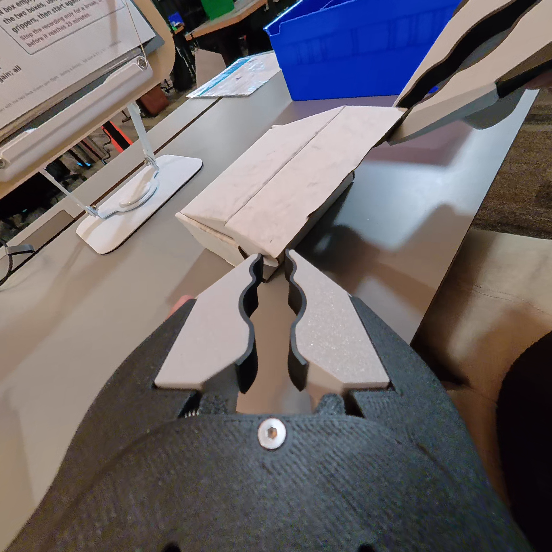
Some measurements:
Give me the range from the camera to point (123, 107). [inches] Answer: 11.4 in
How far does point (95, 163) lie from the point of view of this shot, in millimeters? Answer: 3315 mm
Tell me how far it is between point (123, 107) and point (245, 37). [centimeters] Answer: 279.9 cm
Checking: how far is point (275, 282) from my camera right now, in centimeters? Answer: 21.4 cm
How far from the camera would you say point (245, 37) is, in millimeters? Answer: 2194 mm
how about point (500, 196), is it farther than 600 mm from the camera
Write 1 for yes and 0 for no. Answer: 1
